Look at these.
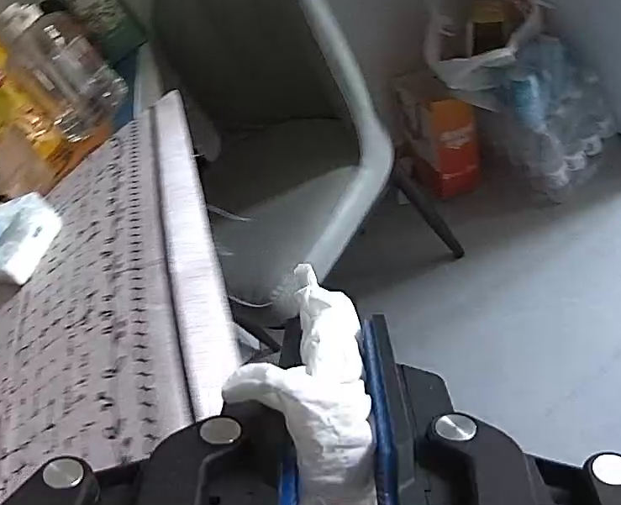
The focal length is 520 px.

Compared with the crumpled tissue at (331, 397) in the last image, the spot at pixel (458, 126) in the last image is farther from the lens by 104.4 centimeters.
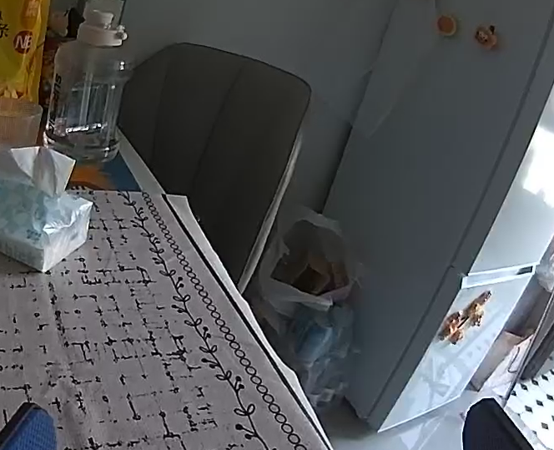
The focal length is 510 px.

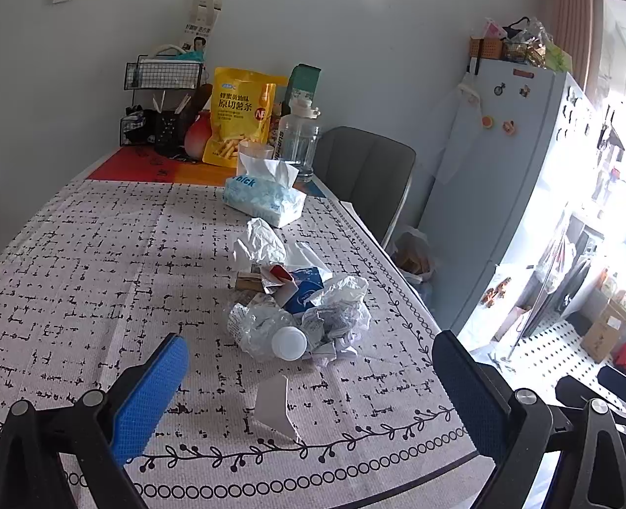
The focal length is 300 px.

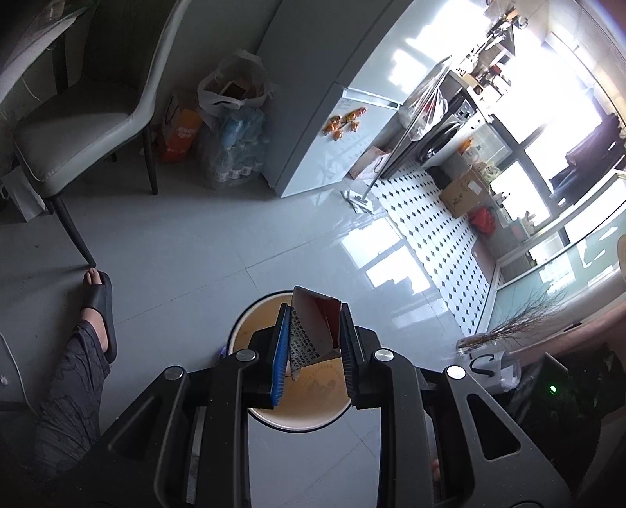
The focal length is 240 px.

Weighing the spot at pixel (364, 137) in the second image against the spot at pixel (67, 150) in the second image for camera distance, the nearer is the spot at pixel (67, 150) in the second image.
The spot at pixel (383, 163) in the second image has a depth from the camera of 137.7 centimeters.
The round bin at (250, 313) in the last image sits 36.3 centimeters from the camera.
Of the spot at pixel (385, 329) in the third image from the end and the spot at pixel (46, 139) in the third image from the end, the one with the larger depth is the spot at pixel (385, 329) in the third image from the end.
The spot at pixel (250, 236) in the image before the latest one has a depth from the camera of 40.2 centimeters.
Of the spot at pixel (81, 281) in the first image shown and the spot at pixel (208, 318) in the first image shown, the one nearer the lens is the spot at pixel (208, 318) in the first image shown.
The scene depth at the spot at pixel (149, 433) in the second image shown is 36.0 centimeters.
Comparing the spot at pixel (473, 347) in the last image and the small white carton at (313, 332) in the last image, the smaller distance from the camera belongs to the small white carton at (313, 332) in the last image.
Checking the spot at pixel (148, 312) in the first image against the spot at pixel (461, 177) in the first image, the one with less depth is the spot at pixel (148, 312) in the first image.
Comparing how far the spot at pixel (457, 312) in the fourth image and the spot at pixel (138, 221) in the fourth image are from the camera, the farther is the spot at pixel (457, 312) in the fourth image.
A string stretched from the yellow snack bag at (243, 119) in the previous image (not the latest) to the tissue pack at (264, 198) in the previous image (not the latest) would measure 36.2 centimeters.
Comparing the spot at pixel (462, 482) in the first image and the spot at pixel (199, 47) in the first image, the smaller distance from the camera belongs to the spot at pixel (462, 482) in the first image.
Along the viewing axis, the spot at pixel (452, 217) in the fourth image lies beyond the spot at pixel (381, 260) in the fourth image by 79.8 centimeters.
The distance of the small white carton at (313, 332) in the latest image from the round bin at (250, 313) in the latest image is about 25.3 centimeters.
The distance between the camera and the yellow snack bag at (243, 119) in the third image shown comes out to 77.0 centimeters.
